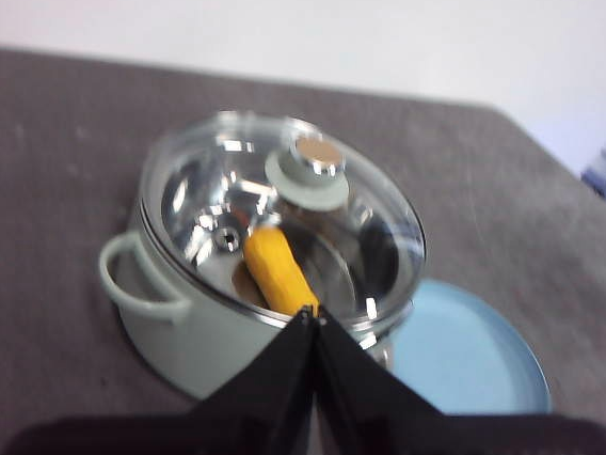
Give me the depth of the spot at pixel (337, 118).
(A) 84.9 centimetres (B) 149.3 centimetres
(A) 84.9 centimetres
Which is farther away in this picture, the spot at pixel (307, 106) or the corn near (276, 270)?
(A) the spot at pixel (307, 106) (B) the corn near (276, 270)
(A) the spot at pixel (307, 106)
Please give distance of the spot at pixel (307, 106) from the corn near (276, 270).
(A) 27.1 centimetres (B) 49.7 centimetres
(B) 49.7 centimetres
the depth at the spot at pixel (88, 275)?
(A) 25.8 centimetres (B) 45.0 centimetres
(B) 45.0 centimetres
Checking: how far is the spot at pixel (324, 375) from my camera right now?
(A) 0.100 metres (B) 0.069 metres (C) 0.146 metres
(A) 0.100 metres
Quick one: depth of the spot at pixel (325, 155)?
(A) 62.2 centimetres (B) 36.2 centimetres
(B) 36.2 centimetres
